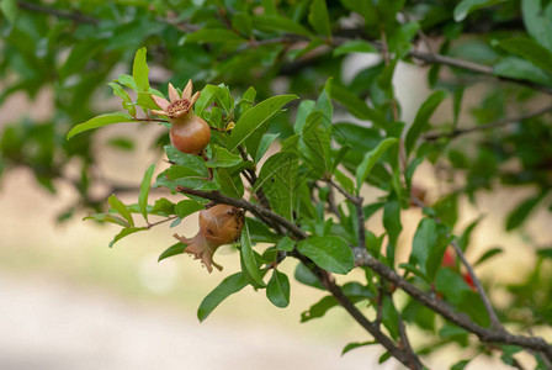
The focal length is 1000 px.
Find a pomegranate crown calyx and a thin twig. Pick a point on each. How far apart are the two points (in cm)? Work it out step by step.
Pomegranate crown calyx: at (176, 101), depth ≈ 58.4 cm
Thin twig: at (473, 276), depth ≈ 80.9 cm
Gap across the image ≈ 25.0 cm
Depth gap = 80.9 - 58.4 = 22.5 cm
Total distance = sqrt(gap across the image^2 + depth gap^2) = sqrt(25.0^2 + 22.5^2) = 33.6 cm
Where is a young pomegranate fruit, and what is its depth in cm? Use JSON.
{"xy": [184, 120], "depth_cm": 57.6}
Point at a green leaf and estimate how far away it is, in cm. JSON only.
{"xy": [256, 119], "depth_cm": 60.2}
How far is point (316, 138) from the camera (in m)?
0.67
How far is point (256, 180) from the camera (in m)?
0.64
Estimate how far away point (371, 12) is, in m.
0.86
